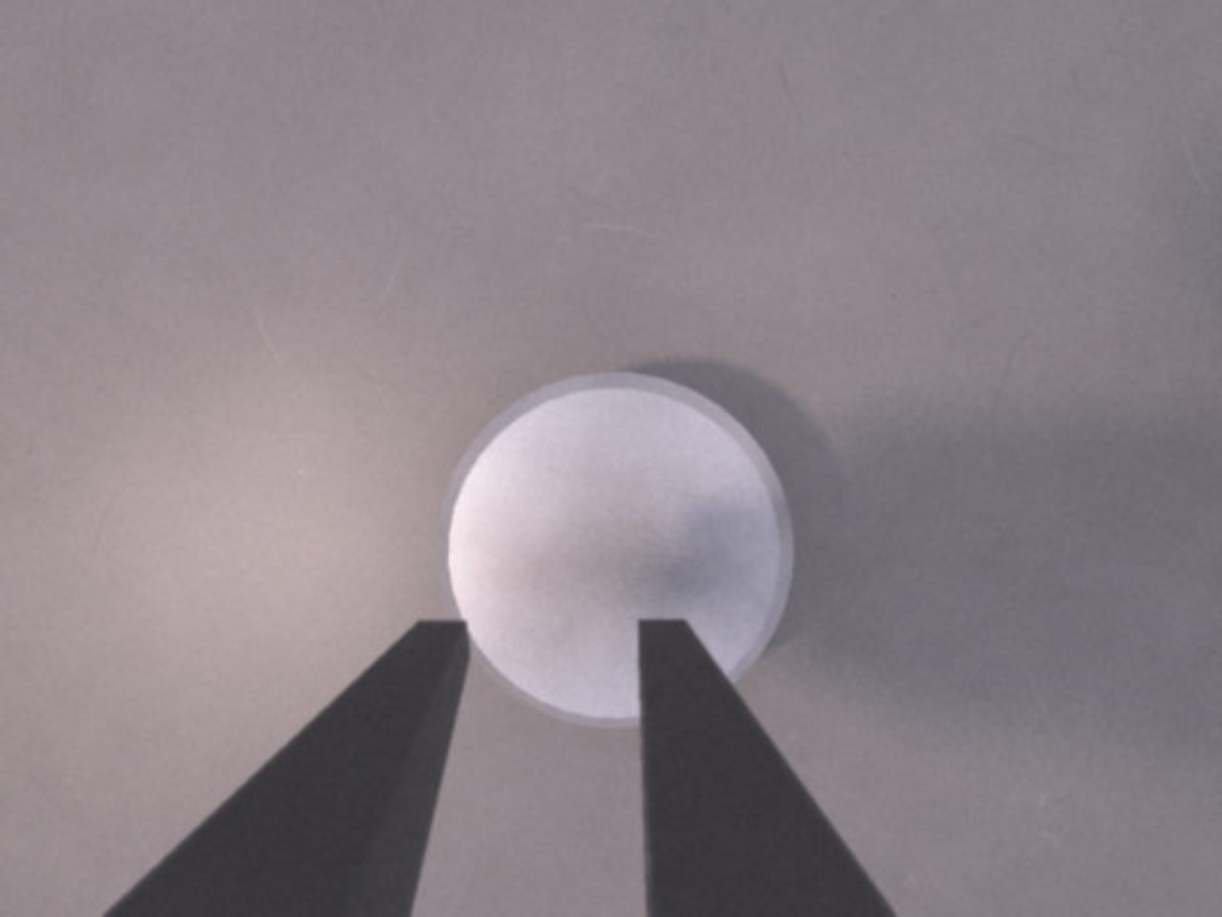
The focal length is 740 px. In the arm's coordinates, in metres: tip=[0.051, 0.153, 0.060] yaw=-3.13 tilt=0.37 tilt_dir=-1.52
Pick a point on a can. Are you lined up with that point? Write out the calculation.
Can: pixel (610, 541)
Going straight down, the gripper lands at: (583, 559)
Offset right in the picture ≈ 0.006 m
Offset up in the picture ≈ 0.004 m
Picture right, in the arm's axes = (cos(yaw), sin(yaw)) = (cos(-3.13), sin(-3.13)) = (-1.000, -0.012)
Picture up, in the arm's axes = (-sin(yaw), cos(yaw)) = (0.012, -1.000)
Move = offset right · picture right + offset up · picture up = 0.006 · (-1.000, -0.012) + 0.004 · (0.012, -1.000) = (-0.006, -0.004) m
Target = tip + move = (0.051, 0.153) + (-0.006, -0.004) = (0.045, 0.149) m
Length of the move = √((-0.006)² + (-0.004)²) = 0.007 m
Lined up (within 0.02 m)? 0.007 < 0.02, so yes
